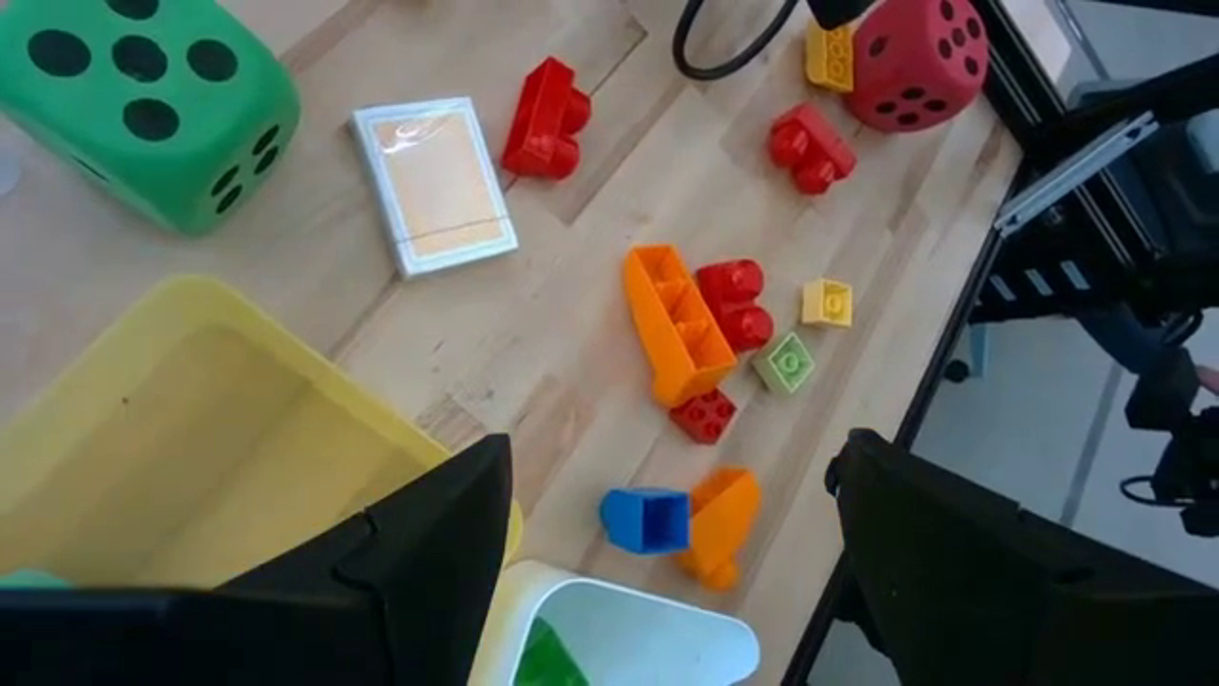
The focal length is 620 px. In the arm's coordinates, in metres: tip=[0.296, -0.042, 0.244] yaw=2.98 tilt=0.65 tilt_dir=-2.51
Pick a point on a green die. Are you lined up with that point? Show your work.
Green die: at (145, 86)
Where the gripper would land if it went straight down: (414, 425)
Offset right in the image: about -0.114 m
Offset up in the image: about 0.128 m
Image right, in the arm's axes = (cos(yaw), sin(yaw)) = (cos(2.98), sin(2.98)) = (-0.987, 0.161)
Image up, in the arm's axes = (-sin(yaw), cos(yaw)) = (-0.161, -0.987)
Move = offset right * image right + offset up * image up = -0.114 * (-0.987, 0.161) + 0.128 * (-0.161, -0.987) = (0.092, -0.145) m
Goal = tip + move = (0.296, -0.042) + (0.092, -0.145) = (0.388, -0.187) m
Length of the move = sqrt(0.092^2 + (-0.145)^2) = 0.172 m
Lined up (within 0.02 m)? 0.172 >= 0.02, so no
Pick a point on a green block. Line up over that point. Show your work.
Green block: at (785, 363)
Where the gripper would land if it went straight down: (414, 425)
Offset right in the image: about 0.250 m
Offset up in the image: about 0.040 m
Image right, in the arm's axes = (cos(yaw), sin(yaw)) = (cos(2.98), sin(2.98)) = (-0.987, 0.161)
Image up, in the arm's axes = (-sin(yaw), cos(yaw)) = (-0.161, -0.987)
Move = offset right * image right + offset up * image up = 0.250 * (-0.987, 0.161) + 0.040 * (-0.161, -0.987) = (-0.253, 0.001) m
Goal = tip + move = (0.296, -0.042) + (-0.253, 0.001) = (0.043, -0.041) m
Length of the move = sqrt((-0.253)^2 + 0.001^2) = 0.253 m
Lined up to begin with (within 0.02 m)? 0.253 >= 0.02, so no
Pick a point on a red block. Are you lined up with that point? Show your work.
Red block: at (557, 107)
Where the gripper would land if it went straight down: (414, 425)
Offset right in the image: about 0.071 m
Offset up in the image: about 0.183 m
Image right, in the arm's axes = (cos(yaw), sin(yaw)) = (cos(2.98), sin(2.98)) = (-0.987, 0.161)
Image up, in the arm's axes = (-sin(yaw), cos(yaw)) = (-0.161, -0.987)
Move = offset right * image right + offset up * image up = 0.071 * (-0.987, 0.161) + 0.183 * (-0.161, -0.987) = (-0.100, -0.169) m
Goal = tip + move = (0.296, -0.042) + (-0.100, -0.169) = (0.196, -0.211) m
Length of the move = sqrt((-0.100)^2 + (-0.169)^2) = 0.196 m
Lined up (within 0.02 m)? 0.196 >= 0.02, so no
